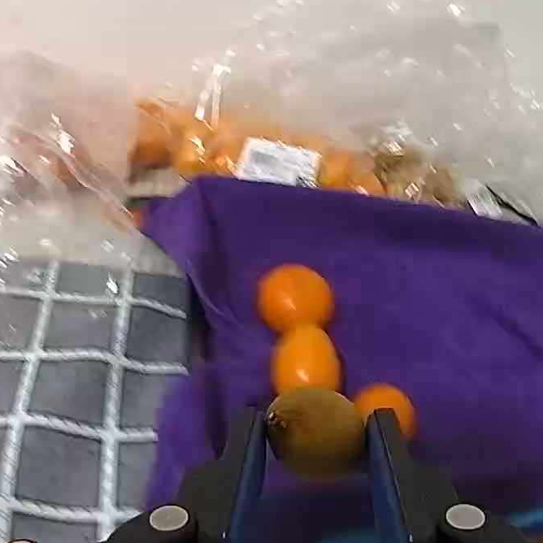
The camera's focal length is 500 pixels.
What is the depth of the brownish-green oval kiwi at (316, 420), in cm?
12.1
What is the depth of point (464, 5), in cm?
40.4
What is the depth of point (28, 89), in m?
0.257
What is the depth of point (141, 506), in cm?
17.6
